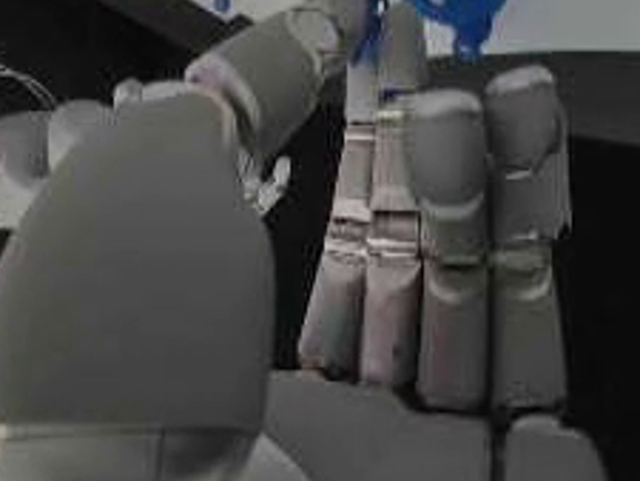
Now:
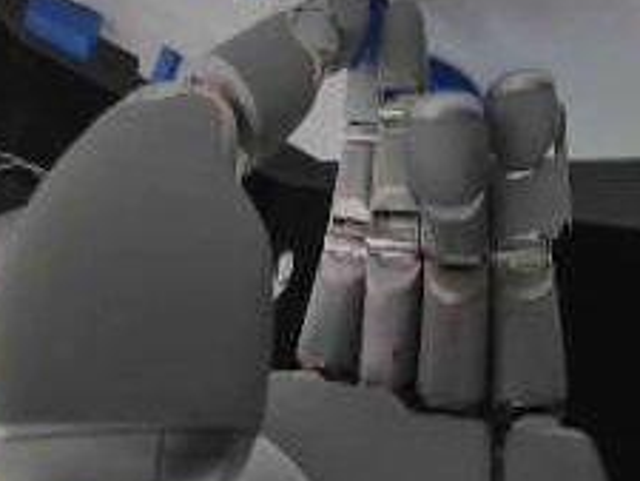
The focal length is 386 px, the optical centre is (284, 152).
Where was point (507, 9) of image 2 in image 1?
out of view
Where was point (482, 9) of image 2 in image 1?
out of view
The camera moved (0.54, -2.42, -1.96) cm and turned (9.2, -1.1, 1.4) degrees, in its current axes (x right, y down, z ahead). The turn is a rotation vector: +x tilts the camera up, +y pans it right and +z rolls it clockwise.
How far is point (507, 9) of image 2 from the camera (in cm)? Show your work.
Same point in image 1: out of view, so can't triangulate
Estimated depth ≈ 11.5 cm
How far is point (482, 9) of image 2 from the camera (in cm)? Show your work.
Same point in image 1: out of view, so can't triangulate
Estimated depth ≈ 12.1 cm
